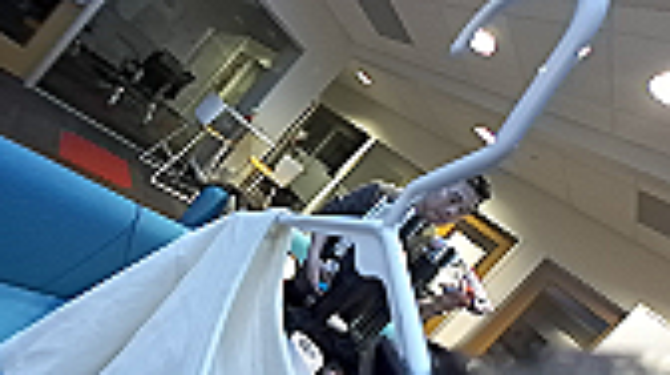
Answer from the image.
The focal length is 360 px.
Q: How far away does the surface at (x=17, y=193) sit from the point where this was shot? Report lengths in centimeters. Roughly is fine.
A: 85 cm
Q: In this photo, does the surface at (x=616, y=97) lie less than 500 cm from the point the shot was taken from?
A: yes
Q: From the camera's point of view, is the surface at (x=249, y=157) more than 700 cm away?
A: no
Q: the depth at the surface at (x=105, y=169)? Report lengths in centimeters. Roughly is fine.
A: 301 cm
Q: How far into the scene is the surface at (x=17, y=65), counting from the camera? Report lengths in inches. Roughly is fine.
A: 126 in
